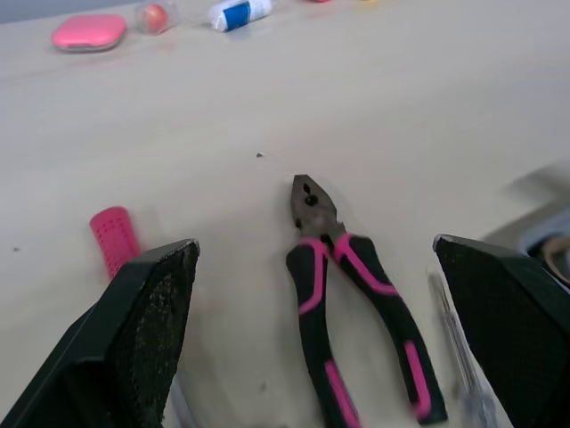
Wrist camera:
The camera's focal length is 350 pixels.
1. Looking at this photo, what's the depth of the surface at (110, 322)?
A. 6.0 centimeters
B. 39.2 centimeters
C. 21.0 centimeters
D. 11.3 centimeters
A
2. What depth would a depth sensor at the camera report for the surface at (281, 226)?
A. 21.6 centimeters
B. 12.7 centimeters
A
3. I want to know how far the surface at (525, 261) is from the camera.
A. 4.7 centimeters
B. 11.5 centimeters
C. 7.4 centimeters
C
